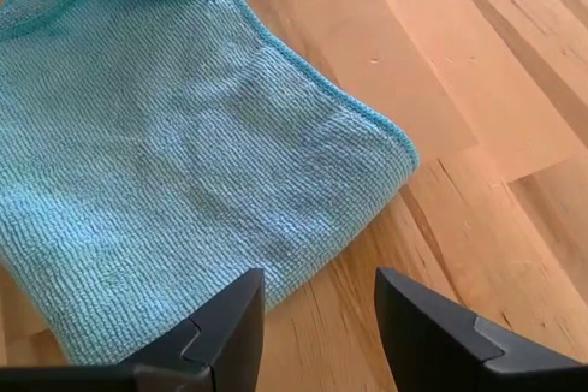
I need the approach-axis distance from the fingertips to the teal towel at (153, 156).

7.2 cm.

How far should the hand move laterally to line up with the teal towel?

6.8 cm to the left, approximately.

In this wrist-cam shot, should you move up or down to point straight at the teal towel?

In the picture, up.

